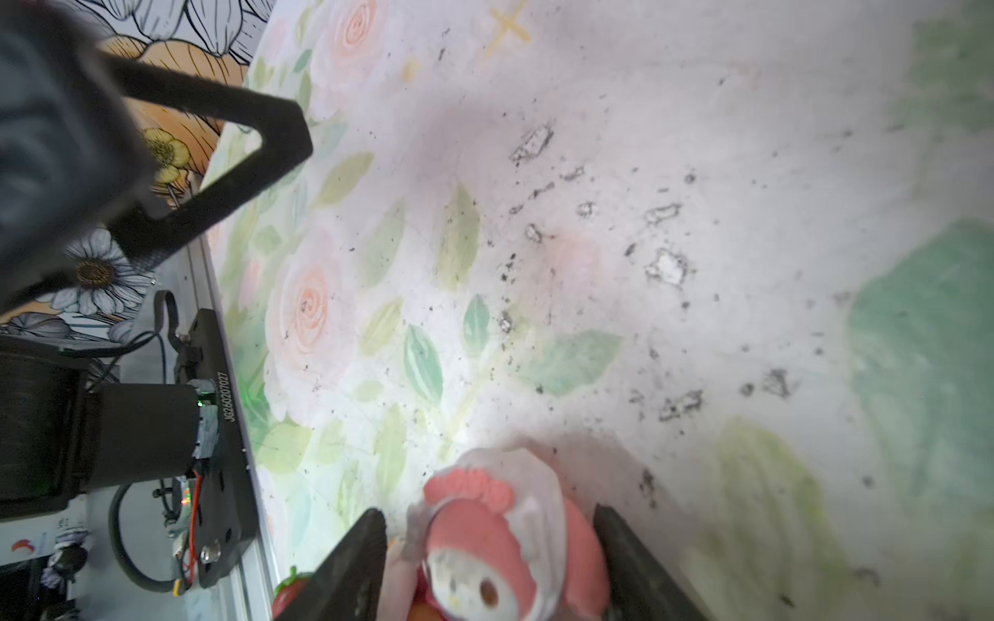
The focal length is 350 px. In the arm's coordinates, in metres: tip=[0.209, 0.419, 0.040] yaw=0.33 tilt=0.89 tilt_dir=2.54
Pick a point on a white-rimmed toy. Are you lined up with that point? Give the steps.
White-rimmed toy: pixel (500, 542)
Spot straight below the gripper: (483, 527)
Error right in the picture ~ 0.011 m
Error up in the picture ~ 0.001 m
Picture right, in the arm's axes = (cos(yaw), sin(yaw)) = (cos(0.33), sin(0.33)) = (0.946, 0.324)
Picture up, in the arm's axes = (-sin(yaw), cos(yaw)) = (-0.324, 0.946)
Move = error right * picture right + error up * picture up = 0.011 * (0.946, 0.324) + 0.001 * (-0.324, 0.946) = (0.010, 0.005) m
Goal = tip + move = (0.209, 0.419) + (0.010, 0.005) = (0.219, 0.424) m
Distance to move = sqrt(0.010**2 + 0.005**2) = 0.011 m
Lined up (within 0.02 m)? 0.011 < 0.02, so yes
